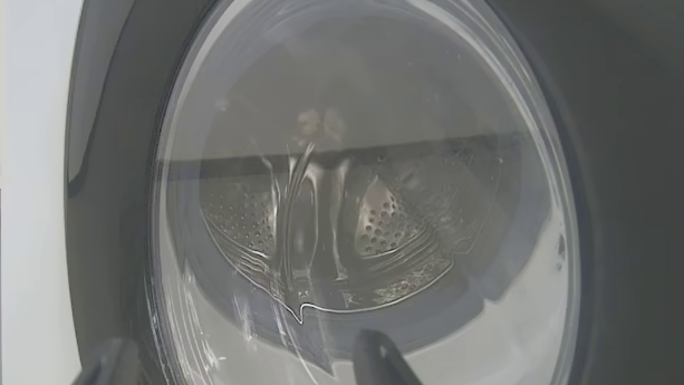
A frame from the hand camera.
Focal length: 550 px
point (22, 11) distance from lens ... 36.6 cm
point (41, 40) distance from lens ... 37.5 cm
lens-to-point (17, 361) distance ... 45.4 cm
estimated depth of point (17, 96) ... 38.5 cm
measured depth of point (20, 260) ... 42.4 cm
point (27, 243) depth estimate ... 42.0 cm
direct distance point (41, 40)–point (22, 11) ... 2.2 cm
